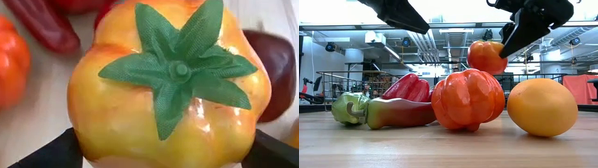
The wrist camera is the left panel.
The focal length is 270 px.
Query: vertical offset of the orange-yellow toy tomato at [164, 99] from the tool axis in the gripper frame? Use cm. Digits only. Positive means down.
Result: -2.7
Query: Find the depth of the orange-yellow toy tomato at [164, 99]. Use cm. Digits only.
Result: 7.9
